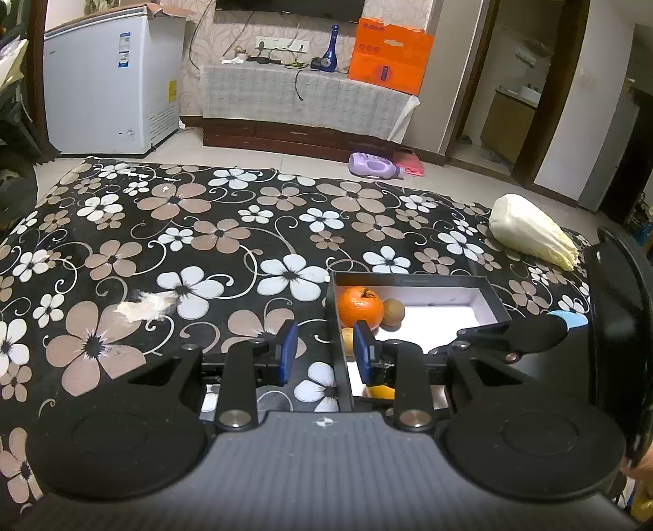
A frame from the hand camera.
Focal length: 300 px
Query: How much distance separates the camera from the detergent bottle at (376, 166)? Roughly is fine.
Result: 1.6 m.
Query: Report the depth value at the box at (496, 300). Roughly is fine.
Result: 0.3 m.
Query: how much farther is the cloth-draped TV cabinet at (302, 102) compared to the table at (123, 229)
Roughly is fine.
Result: 1.2 m.
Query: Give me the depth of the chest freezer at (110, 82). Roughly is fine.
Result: 1.1 m.
